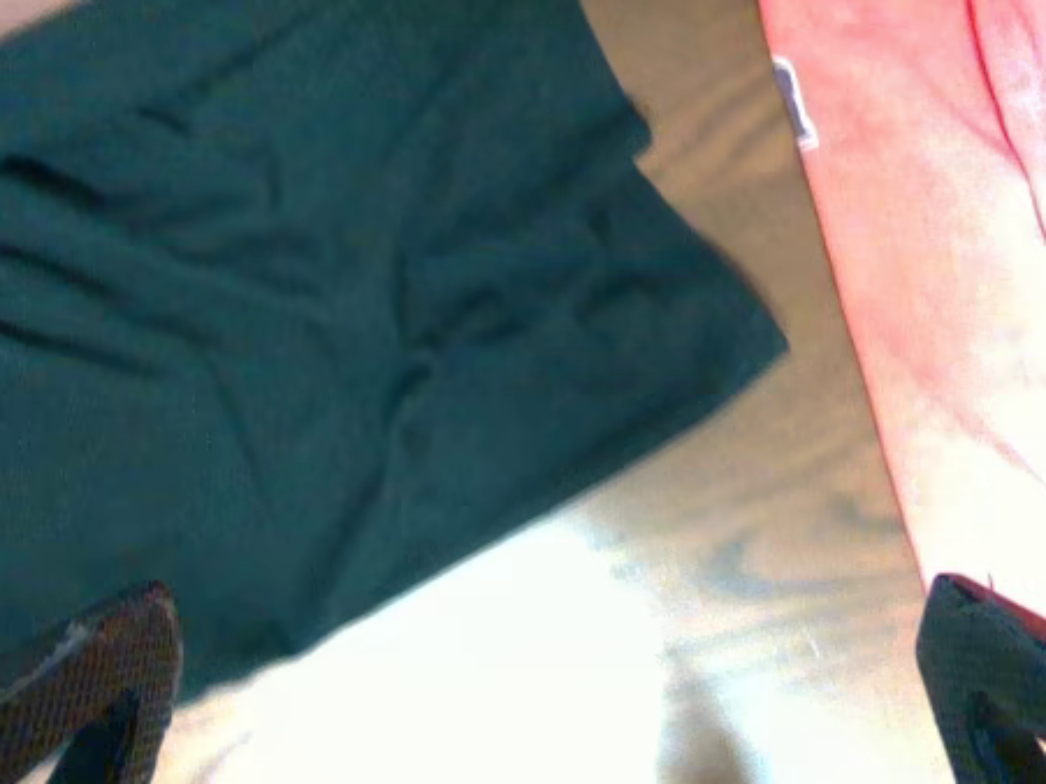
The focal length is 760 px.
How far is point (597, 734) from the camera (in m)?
0.418
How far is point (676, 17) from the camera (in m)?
0.409
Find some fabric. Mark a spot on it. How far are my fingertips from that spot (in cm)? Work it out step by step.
Where the fingertips would meet: pixel (541, 639), depth: about 9.5 cm
Fabric: pixel (274, 300), depth: about 41.2 cm
Forward = object depth - fingertip depth = 41.2 - 9.5 = 31.7 cm
Right of the fingertips: about -14.6 cm
Down from the fingertips: about -6.9 cm
Straight-line distance = sqrt(forward^2 + right^2 + down^2) = sqrt(31.7^2 + (-14.6)^2 + (-6.9)^2) = 35.6 cm
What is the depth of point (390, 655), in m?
0.418
